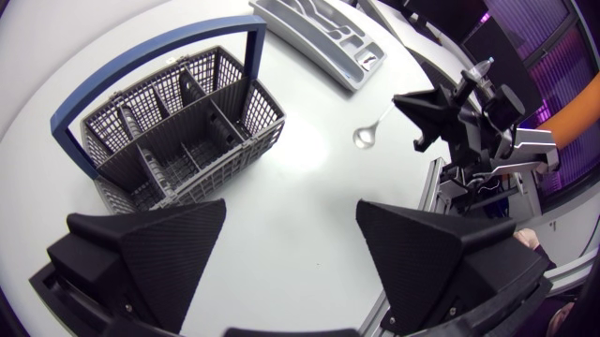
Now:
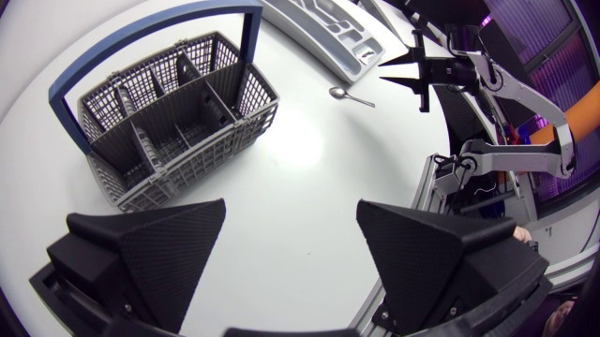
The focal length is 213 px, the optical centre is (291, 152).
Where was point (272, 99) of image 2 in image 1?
[278, 116]
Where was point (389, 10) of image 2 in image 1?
[388, 11]
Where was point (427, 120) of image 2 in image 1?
hidden
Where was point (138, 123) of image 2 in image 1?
[144, 145]
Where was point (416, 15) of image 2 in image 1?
[415, 15]
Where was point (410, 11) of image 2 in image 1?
[408, 12]
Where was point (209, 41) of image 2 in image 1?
[211, 56]
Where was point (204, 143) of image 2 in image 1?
[214, 166]
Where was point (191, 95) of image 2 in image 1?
[196, 114]
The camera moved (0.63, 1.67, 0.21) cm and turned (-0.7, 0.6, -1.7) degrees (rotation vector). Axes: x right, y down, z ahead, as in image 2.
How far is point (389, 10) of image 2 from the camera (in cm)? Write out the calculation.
Same point in image 1: (388, 11)
Lens distortion: too large to triangulate
Depth by eye ≈ 93.3 cm
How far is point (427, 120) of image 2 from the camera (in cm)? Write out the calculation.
Same point in image 1: hidden, so can't triangulate
Depth by eye ≈ 56.9 cm
